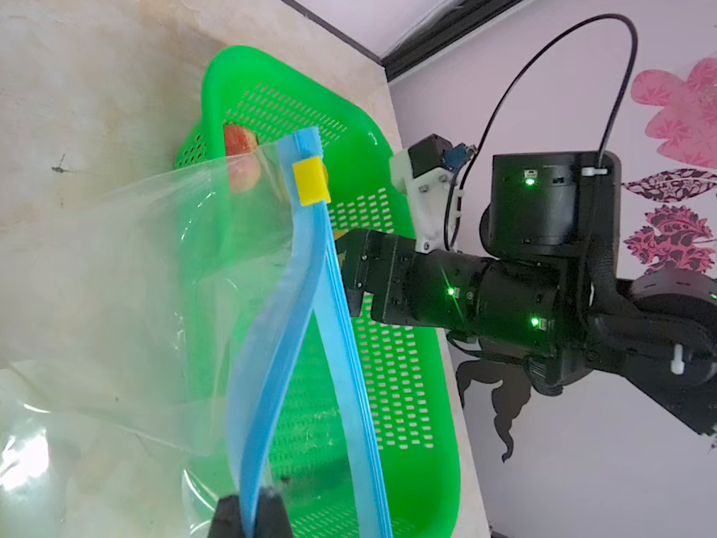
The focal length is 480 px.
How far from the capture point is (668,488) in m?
0.678

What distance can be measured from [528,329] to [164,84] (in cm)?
34.6

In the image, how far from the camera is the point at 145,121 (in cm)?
37.5

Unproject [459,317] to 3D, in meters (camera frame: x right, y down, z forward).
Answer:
(0.066, 0.031, 0.366)

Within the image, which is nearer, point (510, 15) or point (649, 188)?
point (649, 188)

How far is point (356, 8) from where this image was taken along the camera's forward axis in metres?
0.741

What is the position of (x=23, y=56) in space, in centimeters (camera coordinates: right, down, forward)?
(-24.2, -14.6, 29.5)

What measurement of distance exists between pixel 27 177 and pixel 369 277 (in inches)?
10.21

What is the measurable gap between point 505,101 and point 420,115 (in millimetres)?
132

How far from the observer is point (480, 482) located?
78.6cm

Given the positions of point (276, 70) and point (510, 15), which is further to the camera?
point (510, 15)

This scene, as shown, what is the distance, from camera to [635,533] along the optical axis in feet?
2.268

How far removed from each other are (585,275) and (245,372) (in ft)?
0.873

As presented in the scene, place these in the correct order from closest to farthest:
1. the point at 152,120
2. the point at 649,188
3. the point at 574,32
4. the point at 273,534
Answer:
the point at 273,534 < the point at 152,120 < the point at 649,188 < the point at 574,32

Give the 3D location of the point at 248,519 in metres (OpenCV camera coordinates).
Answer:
(-0.020, 0.041, 0.082)

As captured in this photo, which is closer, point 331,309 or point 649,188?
point 331,309

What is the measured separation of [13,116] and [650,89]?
2.401 feet

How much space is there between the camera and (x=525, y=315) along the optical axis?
33.5cm

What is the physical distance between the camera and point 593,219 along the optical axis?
12.41 inches

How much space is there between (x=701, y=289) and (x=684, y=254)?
409mm

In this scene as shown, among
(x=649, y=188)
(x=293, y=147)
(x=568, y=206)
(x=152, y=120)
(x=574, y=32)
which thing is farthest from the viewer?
(x=574, y=32)

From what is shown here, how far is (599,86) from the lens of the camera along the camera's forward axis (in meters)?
0.725

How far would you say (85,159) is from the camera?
319 mm
